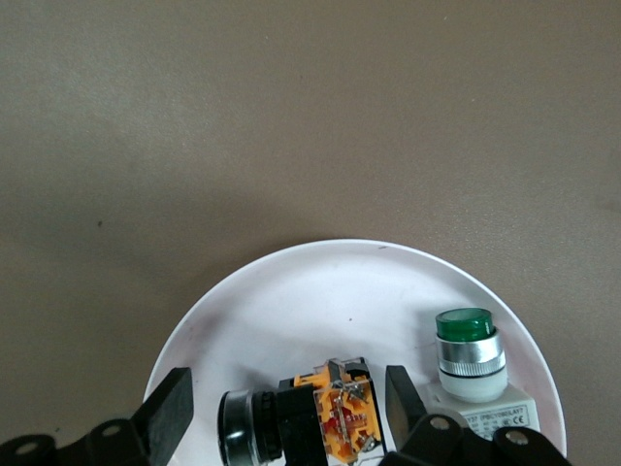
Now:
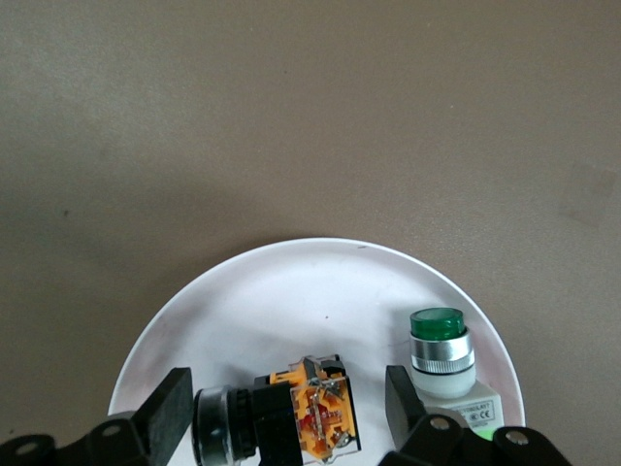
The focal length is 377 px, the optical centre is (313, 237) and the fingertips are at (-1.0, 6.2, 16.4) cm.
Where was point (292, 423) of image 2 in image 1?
[316, 426]
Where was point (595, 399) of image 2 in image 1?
out of view
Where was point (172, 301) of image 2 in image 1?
[196, 305]
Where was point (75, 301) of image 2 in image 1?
[109, 307]
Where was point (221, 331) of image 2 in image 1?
[246, 334]
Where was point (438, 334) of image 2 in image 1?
[465, 335]
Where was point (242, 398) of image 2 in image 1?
[266, 400]
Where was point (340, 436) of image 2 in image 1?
[365, 440]
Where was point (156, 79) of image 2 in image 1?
[178, 92]
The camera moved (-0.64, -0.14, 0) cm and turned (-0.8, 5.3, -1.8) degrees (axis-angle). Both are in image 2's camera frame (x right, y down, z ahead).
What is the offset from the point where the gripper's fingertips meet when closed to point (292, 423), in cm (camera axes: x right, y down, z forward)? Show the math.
Same point in image 1: (316, 426)
Lens distortion: small
Corrected for the turn = (316, 426) rotated by (0.8, -5.3, 1.8) degrees = (275, 420)
Shift in x = 275 - 292 = -17 px
Pixels from centre = 275 - 313 = -38 px
Depth = (focal length × move right - pixels from centre × move ahead) / shift = (377 × (-0.64) - (-38) × 0) / (-17) = (-241.28 - 0) / (-17) = -241.28 / (-17) = 14.2 cm
Right of the camera = (x - centre x) × depth / focal length = (292 - 313) × 14.2 / 377 = -0.8 cm
Down from the camera = (y - centre y) × depth / focal length = (423 - 237) × 14.2 / 377 = 7.0 cm
From the fingertips = (right, down, depth) - fingertips = (-0.8, 7.0, 14.2) - (-1.0, 6.2, 16.4) = (0.2, 0.8, -2.2) cm
Between the fingers? yes
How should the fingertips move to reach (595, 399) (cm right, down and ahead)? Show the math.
Same point in image 1: out of view, so can't triangulate
Depth by eye ≈ 19.4 cm
Right of the camera = (x - centre x) × depth / focal length = (595 - 313) × 19.4 / 377 = 14.5 cm
Down from the camera = (y - centre y) × depth / focal length = (399 - 237) × 19.4 / 377 = 8.3 cm
From the fingertips = (right, down, depth) - fingertips = (14.5, 8.3, 19.4) - (-1.0, 6.2, 16.4) = (15.5, 2.1, 3.0) cm
Between the fingers? no
